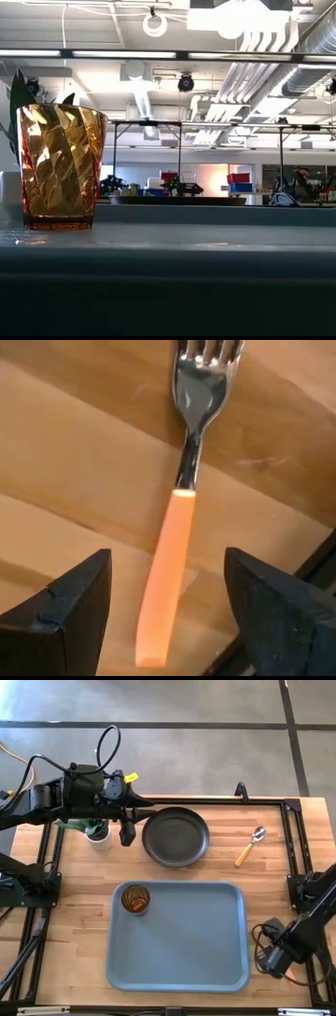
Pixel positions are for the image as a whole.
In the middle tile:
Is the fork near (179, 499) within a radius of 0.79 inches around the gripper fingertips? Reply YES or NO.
NO
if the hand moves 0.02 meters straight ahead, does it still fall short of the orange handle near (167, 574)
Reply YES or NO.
YES
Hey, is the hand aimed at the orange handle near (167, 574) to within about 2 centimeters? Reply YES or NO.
NO
